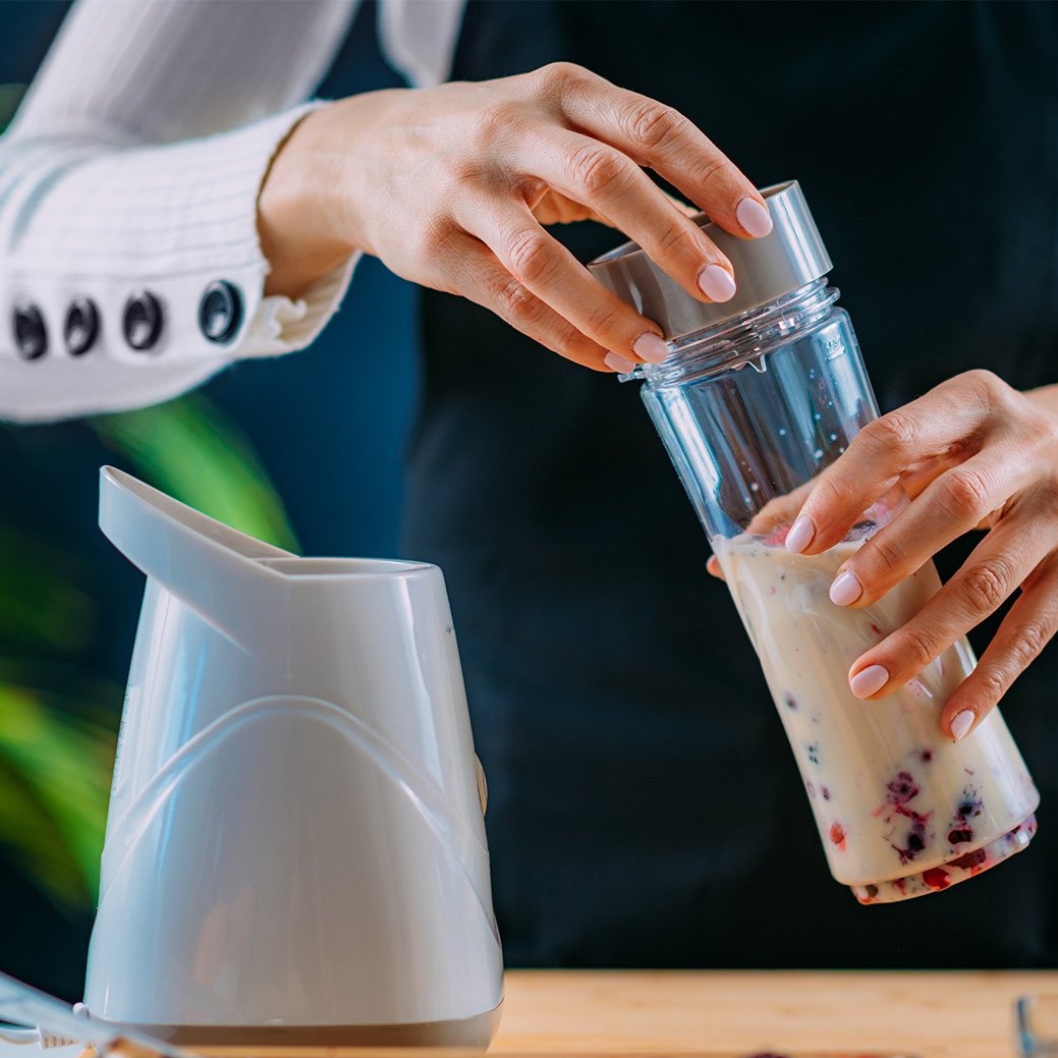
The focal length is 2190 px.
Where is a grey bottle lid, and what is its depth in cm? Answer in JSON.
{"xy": [746, 261], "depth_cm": 65.6}
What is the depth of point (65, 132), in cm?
97.8
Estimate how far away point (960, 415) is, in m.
0.730
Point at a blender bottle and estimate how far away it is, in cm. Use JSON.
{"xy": [760, 451], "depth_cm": 70.1}
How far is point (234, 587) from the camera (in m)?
0.658
